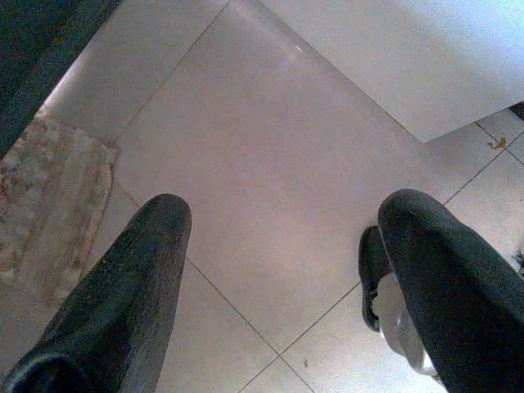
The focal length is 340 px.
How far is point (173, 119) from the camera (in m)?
0.69
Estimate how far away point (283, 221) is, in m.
0.65
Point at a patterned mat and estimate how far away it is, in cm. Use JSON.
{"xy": [49, 205], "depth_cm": 71.1}
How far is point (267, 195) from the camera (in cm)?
65.9
